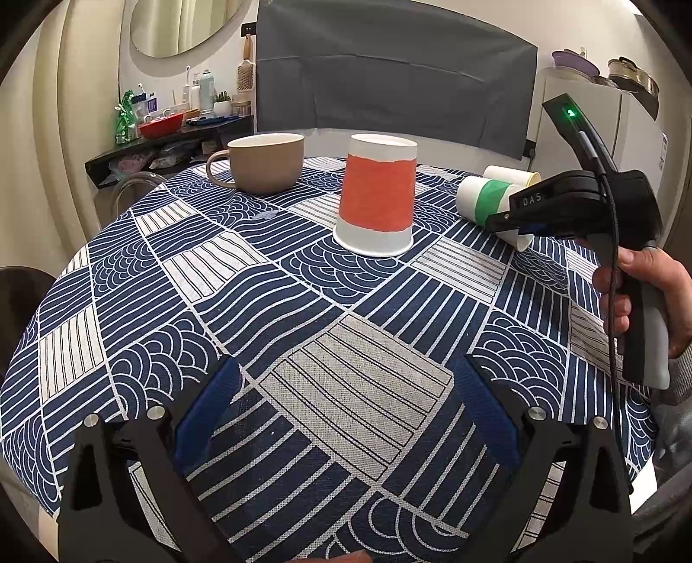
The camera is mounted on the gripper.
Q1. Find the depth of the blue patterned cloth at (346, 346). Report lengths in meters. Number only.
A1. 0.14

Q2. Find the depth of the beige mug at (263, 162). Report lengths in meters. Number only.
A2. 0.27

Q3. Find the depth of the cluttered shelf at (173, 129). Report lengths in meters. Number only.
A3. 0.64

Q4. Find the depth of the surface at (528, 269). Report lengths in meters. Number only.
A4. 0.22

